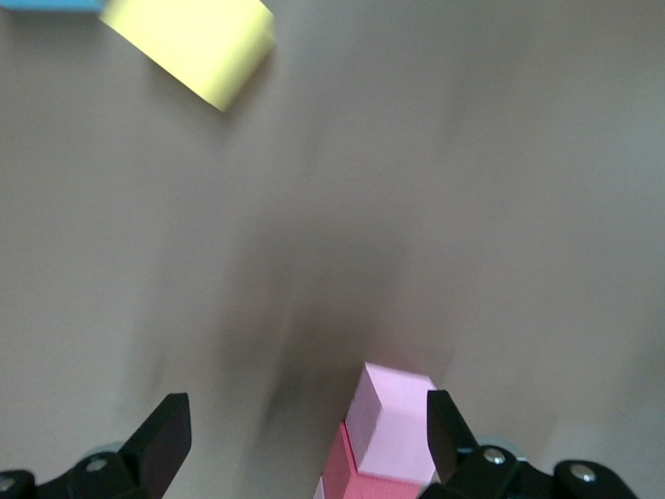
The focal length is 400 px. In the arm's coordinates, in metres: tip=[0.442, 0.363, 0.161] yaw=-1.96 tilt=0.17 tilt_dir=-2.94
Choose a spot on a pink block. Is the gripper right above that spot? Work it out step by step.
Pink block: at (387, 418)
Where the gripper would land: (299, 273)
Error right in the picture ≈ 0.060 m
Error up in the picture ≈ -0.096 m
Picture right, in the arm's axes = (cos(yaw), sin(yaw)) = (cos(-1.96), sin(-1.96)) = (-0.379, -0.925)
Picture up, in the arm's axes = (-sin(yaw), cos(yaw)) = (0.925, -0.379)
Move = error right × picture right + error up × picture up = 0.060 × (-0.379, -0.925) + (-0.096) × (0.925, -0.379) = (-0.112, -0.019) m
Target = tip + move = (0.442, 0.363) + (-0.112, -0.019) = (0.330, 0.344) m
Distance to move = √((-0.112)² + (-0.019)²) = 0.114 m
Lined up (within 0.02 m)? 0.114 ≥ 0.02, so no
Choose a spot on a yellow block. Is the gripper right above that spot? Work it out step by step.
Yellow block: at (211, 44)
Where the gripper would land: (299, 273)
Error right in the picture ≈ -0.045 m
Error up in the picture ≈ 0.155 m
Picture right, in the arm's axes = (cos(yaw), sin(yaw)) = (cos(-1.96), sin(-1.96)) = (-0.379, -0.925)
Picture up, in the arm's axes = (-sin(yaw), cos(yaw)) = (0.925, -0.379)
Move = error right × picture right + error up × picture up = -0.045 × (-0.379, -0.925) + 0.155 × (0.925, -0.379) = (0.160, -0.017) m
Target = tip + move = (0.442, 0.363) + (0.160, -0.017) = (0.602, 0.346) m
Distance to move = √(0.160² + (-0.017)²) = 0.161 m
Lined up (within 0.02 m)? 0.161 ≥ 0.02, so no
